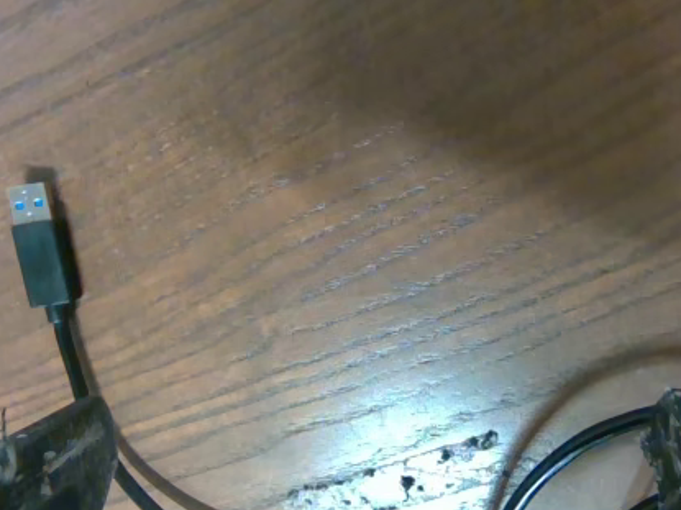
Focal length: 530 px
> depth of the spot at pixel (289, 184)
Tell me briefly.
The distance between the lens and the spot at pixel (289, 184) is 162 millimeters.
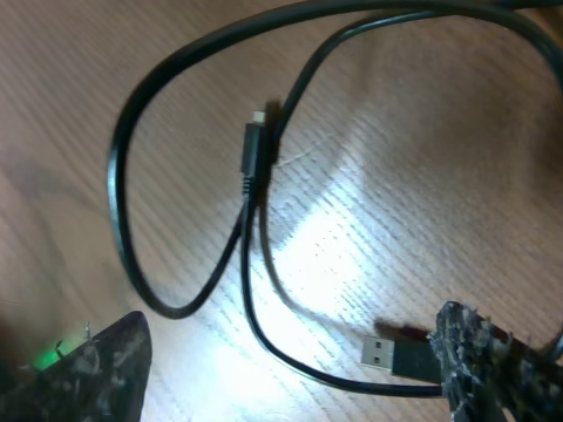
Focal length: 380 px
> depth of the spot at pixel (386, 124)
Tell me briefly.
The distance between the lens and the spot at pixel (386, 124) is 142 millimeters.
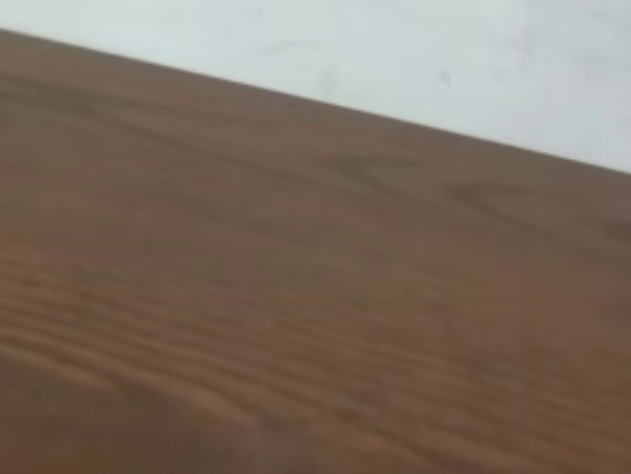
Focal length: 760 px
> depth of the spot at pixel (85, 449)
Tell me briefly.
The distance between the lens and the spot at pixel (85, 449) is 295 millimeters.
